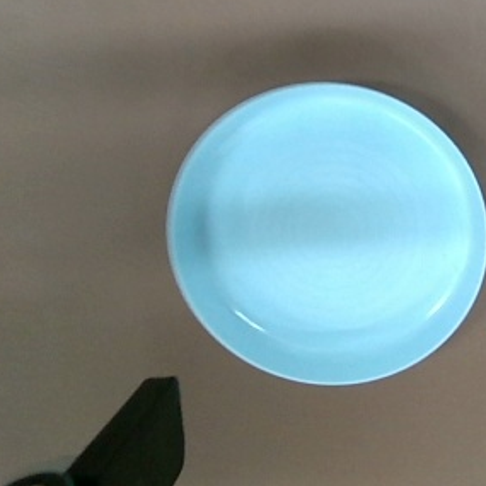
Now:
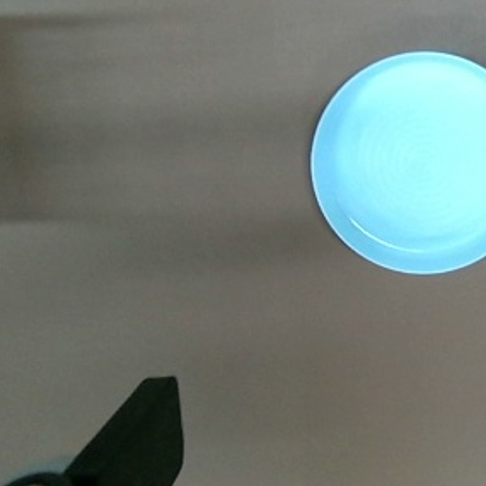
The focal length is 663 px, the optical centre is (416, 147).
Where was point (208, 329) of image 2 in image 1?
[56, 444]
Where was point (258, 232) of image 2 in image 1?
[112, 322]
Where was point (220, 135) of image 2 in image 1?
[51, 194]
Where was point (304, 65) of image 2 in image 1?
[159, 98]
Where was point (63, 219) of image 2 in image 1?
out of view
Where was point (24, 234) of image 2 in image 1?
out of view
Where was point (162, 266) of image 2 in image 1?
out of view
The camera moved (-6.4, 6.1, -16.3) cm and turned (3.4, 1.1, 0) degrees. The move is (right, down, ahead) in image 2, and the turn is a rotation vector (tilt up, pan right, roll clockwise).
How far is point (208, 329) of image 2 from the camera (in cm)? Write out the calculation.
Same point in image 1: (56, 444)
Lens distortion: too large to triangulate
Depth by eye ≈ 57.8 cm
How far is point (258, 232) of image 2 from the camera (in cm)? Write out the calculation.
Same point in image 1: (112, 322)
Lens distortion: small
Without the rotation = (112, 322) rotated by (-3.4, -1.1, 0) degrees = (91, 367)
Shift in x = 91 − 258 = -167 px
Pixels from centre = 91 − 416 = -325 px
Depth = (focal length × move right − pixels from centre × move ahead) ÷ shift = (663 × (-6.4) − (-325) × (-16.3)) ÷ (-167) = (-4243.2 − 5297.5) ÷ (-167) = -9540.7 ÷ (-167) = 57.1 cm
